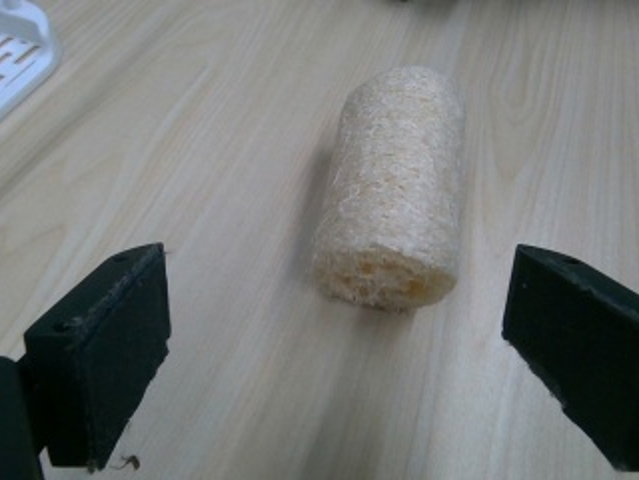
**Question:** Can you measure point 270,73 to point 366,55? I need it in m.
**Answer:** ~0.056 metres

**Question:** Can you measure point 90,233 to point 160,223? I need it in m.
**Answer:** ~0.028 metres

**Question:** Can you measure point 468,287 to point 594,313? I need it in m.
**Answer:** ~0.097 metres

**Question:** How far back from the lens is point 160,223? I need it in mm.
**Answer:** ~175 millimetres

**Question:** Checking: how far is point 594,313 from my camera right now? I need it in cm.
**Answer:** ~7.5 centimetres

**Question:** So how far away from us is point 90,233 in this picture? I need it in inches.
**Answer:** ~6.7 inches

